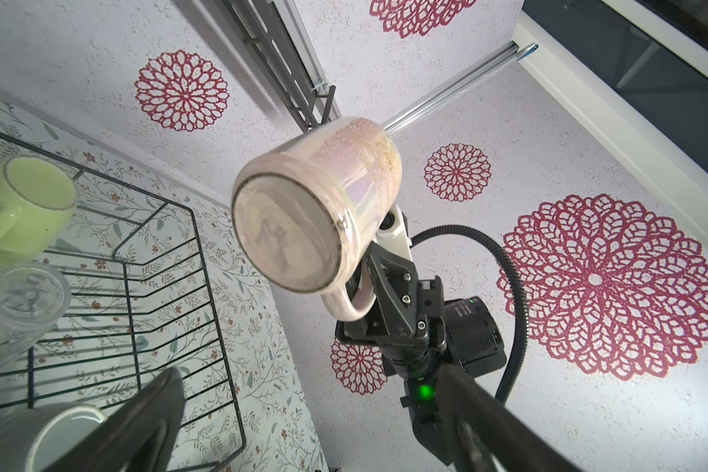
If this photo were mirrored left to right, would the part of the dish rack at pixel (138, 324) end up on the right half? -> yes
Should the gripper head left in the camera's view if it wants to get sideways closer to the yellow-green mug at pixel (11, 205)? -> yes
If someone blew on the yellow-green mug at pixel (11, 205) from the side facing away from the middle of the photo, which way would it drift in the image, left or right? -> right
